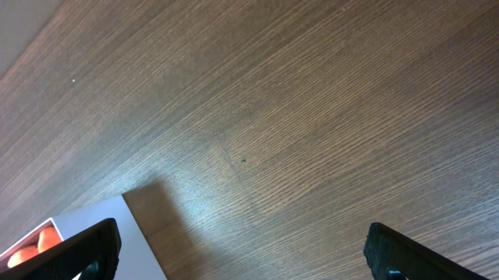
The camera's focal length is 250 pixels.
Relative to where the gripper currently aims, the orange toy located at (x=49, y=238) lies 21 cm left and 14 cm down.
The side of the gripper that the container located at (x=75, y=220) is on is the left.
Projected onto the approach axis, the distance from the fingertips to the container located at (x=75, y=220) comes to 13 cm.
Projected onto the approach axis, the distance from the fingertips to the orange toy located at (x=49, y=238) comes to 13 cm.
